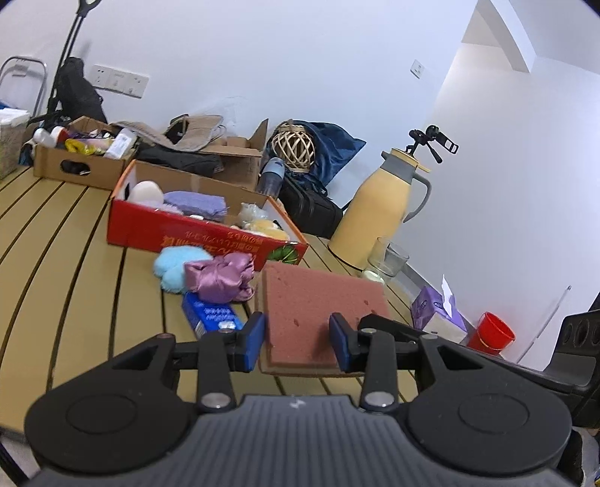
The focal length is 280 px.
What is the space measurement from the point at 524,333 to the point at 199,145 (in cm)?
231.9

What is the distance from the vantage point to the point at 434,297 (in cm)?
54.0

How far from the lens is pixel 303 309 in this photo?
15.7cm

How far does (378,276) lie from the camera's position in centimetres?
60.2

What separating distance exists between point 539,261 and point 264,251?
2138 mm

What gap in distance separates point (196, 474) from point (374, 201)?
64.4 cm

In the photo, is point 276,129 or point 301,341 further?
point 276,129

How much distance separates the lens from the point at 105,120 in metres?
0.671

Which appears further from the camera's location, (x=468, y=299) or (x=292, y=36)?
(x=468, y=299)

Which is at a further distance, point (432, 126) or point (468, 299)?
point (468, 299)

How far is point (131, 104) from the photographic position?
32.52 inches

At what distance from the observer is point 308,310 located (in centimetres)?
15.8

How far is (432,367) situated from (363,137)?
141.0 centimetres

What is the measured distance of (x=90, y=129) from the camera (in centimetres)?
57.6

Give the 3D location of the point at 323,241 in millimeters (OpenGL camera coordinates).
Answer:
(66, 24, -757)

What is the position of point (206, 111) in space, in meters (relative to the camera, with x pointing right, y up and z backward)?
(-0.359, 0.536, -0.950)

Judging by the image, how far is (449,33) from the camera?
1.110 metres
